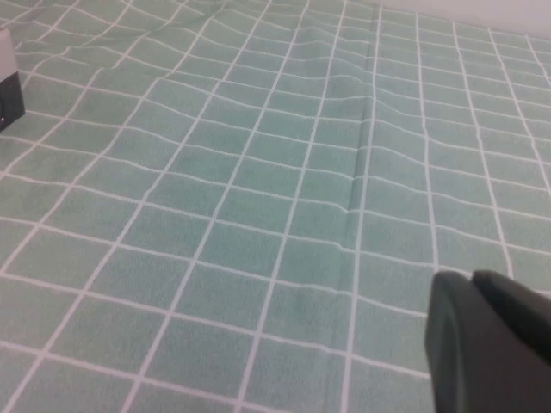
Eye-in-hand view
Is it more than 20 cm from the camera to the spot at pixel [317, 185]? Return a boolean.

true

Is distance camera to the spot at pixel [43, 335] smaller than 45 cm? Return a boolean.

true

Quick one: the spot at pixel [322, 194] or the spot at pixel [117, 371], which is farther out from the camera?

Between the spot at pixel [117, 371] and the spot at pixel [322, 194], the object deeper in the scene is the spot at pixel [322, 194].

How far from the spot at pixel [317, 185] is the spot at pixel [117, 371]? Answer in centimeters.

The spot at pixel [117, 371] and the spot at pixel [317, 185] sit about 19.6 cm from each other.

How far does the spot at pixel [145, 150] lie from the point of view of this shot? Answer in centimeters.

Relative to the camera, the spot at pixel [145, 150] sits at a depth of 38.9 cm.

